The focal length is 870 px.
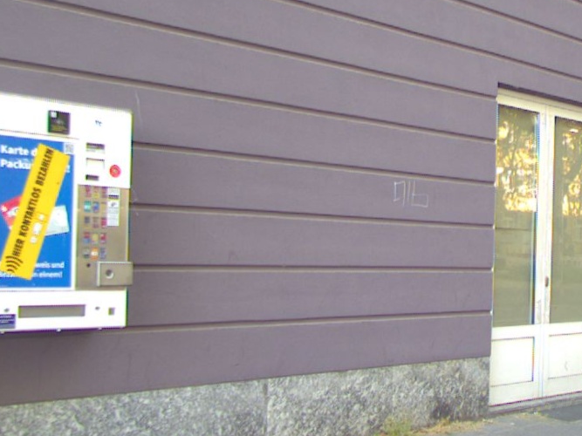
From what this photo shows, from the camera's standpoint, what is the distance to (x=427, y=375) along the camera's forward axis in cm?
597

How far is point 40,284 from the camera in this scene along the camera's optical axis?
411cm

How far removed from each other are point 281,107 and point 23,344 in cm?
196

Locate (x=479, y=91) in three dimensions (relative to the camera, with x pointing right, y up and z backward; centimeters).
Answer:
(140, 91, -632)

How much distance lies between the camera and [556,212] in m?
7.10

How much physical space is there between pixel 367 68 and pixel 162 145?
1.58 meters

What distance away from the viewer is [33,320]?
13.4 feet

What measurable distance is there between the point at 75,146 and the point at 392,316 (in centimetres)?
246

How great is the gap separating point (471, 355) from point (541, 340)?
100 cm

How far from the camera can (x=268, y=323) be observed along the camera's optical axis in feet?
17.0

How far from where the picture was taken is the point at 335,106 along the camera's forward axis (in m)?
5.51

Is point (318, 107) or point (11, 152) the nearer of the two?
point (11, 152)

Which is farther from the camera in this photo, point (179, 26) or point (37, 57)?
point (179, 26)

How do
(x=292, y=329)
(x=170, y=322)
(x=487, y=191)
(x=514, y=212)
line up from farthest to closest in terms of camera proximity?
(x=514, y=212)
(x=487, y=191)
(x=292, y=329)
(x=170, y=322)

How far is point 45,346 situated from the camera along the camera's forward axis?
4384 mm

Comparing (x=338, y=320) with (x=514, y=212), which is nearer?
(x=338, y=320)

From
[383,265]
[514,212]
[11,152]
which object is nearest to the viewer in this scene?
[11,152]

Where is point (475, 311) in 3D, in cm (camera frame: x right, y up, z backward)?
(138, -67, -630)

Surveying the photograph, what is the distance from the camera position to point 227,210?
5.02 m

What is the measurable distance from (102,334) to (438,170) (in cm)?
265

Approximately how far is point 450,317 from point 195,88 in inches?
96.7

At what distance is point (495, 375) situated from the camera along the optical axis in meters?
6.58

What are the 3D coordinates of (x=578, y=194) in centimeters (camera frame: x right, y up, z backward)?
(252, 20, -736)
